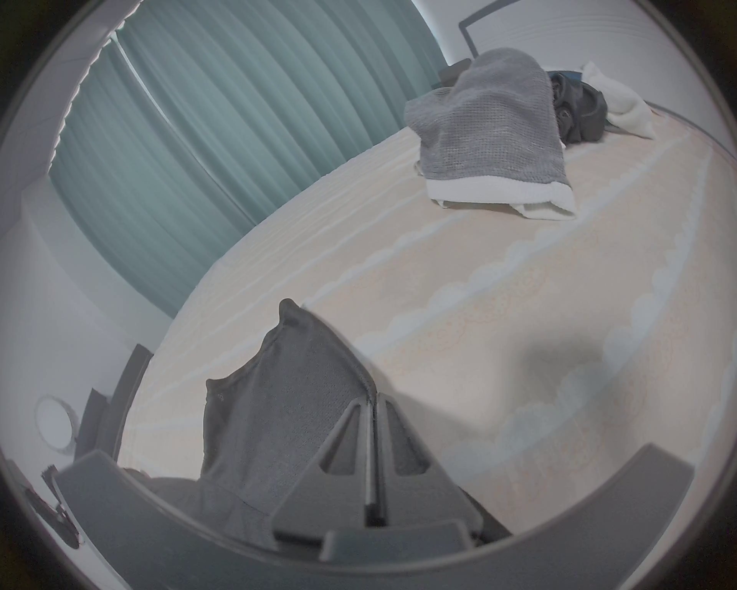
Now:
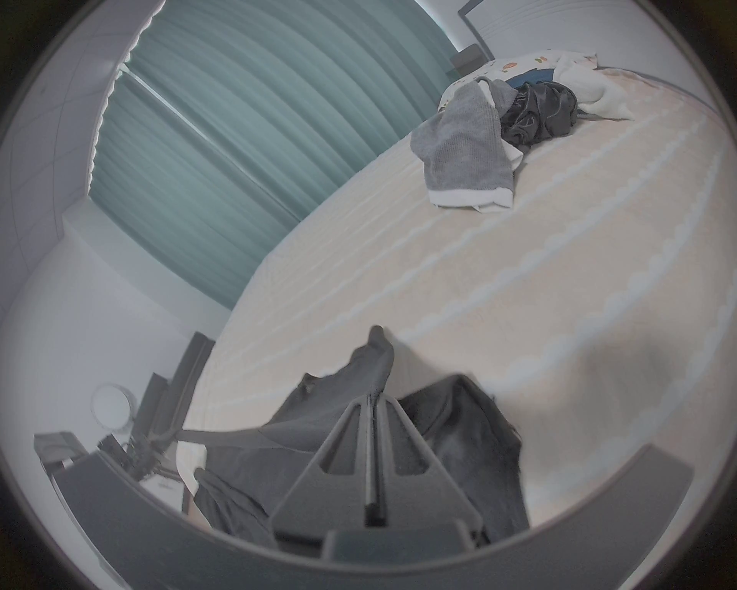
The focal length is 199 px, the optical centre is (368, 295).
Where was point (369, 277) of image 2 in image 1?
[324, 317]
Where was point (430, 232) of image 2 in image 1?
[438, 242]
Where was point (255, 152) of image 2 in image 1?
[217, 145]
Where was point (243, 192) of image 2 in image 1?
[199, 188]
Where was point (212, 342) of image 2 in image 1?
[151, 355]
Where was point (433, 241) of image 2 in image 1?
[449, 259]
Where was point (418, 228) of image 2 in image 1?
[413, 235]
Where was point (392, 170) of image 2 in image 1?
[366, 169]
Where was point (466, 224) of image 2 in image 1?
[507, 234]
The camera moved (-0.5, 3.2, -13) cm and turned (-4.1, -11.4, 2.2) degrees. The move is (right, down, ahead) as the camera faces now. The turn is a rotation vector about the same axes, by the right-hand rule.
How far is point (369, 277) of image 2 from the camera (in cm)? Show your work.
Same point in image 1: (324, 317)
Lens distortion: small
With the camera's turn undone = (324, 317) rotated by (4.1, 11.4, -2.2) degrees = (365, 303)
Disparity in y = 303 - 277 = 26 px
Pixels from centre = 303 - 295 = 8 px
Depth = (focal length * move down - pixels from centre * move ahead) / disparity = (199 * 3.2 - 8 * (-13)) / 26 = (636.8 - (-104)) / 26 = 740.8 / 26 = 28.5 cm
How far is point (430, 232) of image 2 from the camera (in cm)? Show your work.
Same point in image 1: (438, 242)
Lens distortion: small
With the camera's turn undone = (438, 242) rotated by (4.1, 11.4, -2.2) degrees = (486, 216)
Disparity in x = 486 - 430 = 56 px
Pixels from centre = 486 - 368 = 118 px
Depth = (focal length * move right - pixels from centre * move ahead) / disparity = (199 * (-0.5) - 118 * (-13)) / 56 = (-99.5 - (-1534)) / 56 = 1434.5 / 56 = 25.6 cm
